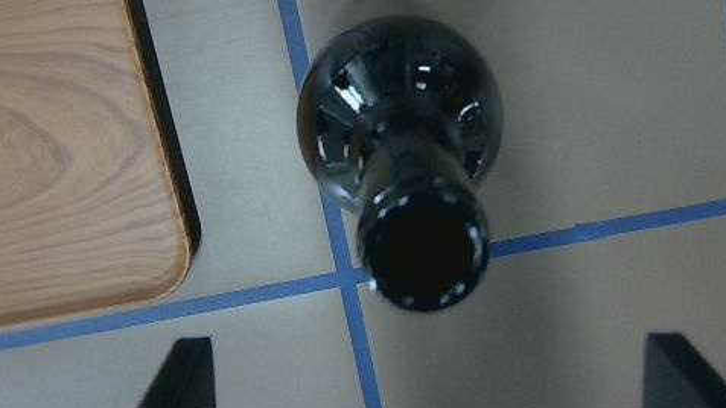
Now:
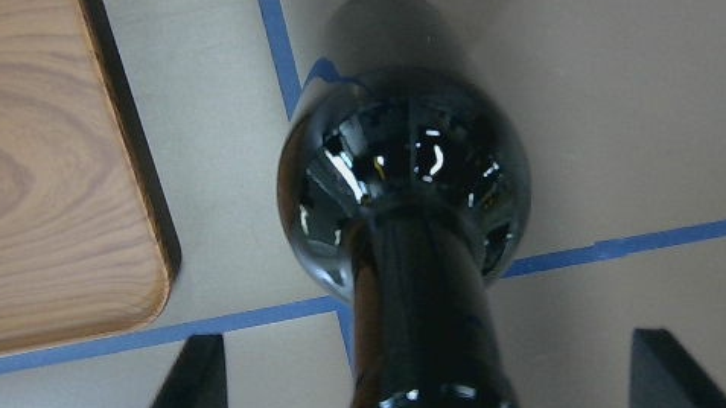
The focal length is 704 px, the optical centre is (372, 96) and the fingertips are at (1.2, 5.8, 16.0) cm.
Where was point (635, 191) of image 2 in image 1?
[609, 176]
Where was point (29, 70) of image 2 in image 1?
[75, 59]
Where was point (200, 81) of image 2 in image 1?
[224, 71]
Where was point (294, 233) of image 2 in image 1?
[315, 164]
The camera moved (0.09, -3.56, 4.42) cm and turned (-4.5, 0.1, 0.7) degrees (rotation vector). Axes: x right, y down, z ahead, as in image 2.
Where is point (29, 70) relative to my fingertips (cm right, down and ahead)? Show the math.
In image 1: (75, 59)
Lens distortion: small
With the camera's turn undone = (75, 59) rotated by (4.5, -0.1, -0.7) degrees = (71, 7)
Shift in y = 7 − 70 = -63 px
Pixels from centre = 7 − 96 = -89 px
Depth = (focal length × move down − pixels from centre × move ahead) ÷ shift = (704 × (-3.56) − (-89) × 4.42) ÷ (-63) = (-2506.24 − (-393.38)) ÷ (-63) = -2112.86 ÷ (-63) = 33.5 cm
Right of the camera = (x − centre x) × depth ÷ focal length = (29 − 372) × 33.5 ÷ 704 = -16.3 cm
Down from the camera = (y − centre y) × depth ÷ focal length = (70 − 96) × 33.5 ÷ 704 = -1.2 cm
Offset = (right, down, depth) − fingertips = (-16.3, -1.2, 33.5) − (1.2, 5.8, 16.0) = (-17.5, -7.0, 17.5) cm
Would the fingertips close on that exact spot? no
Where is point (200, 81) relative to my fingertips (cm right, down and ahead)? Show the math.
In image 1: (224, 71)
Lens distortion: small
With the camera's turn undone = (224, 71) rotated by (4.5, -0.1, -0.7) degrees = (221, 17)
Shift in y = 17 − 81 = -64 px
Pixels from centre = 17 − 96 = -79 px
Depth = (focal length × move down − pixels from centre × move ahead) ÷ shift = (704 × (-3.56) − (-79) × 4.42) ÷ (-64) = (-2506.24 − (-349.18)) ÷ (-64) = -2157.06 ÷ (-64) = 33.7 cm
Right of the camera = (x − centre x) × depth ÷ focal length = (200 − 372) × 33.7 ÷ 704 = -8.2 cm
Down from the camera = (y − centre y) × depth ÷ focal length = (81 − 96) × 33.7 ÷ 704 = -0.7 cm
Offset = (right, down, depth) − fingertips = (-8.2, -0.7, 33.7) − (1.2, 5.8, 16.0) = (-9.4, -6.5, 17.7) cm
Would the fingertips close on that exact spot? no
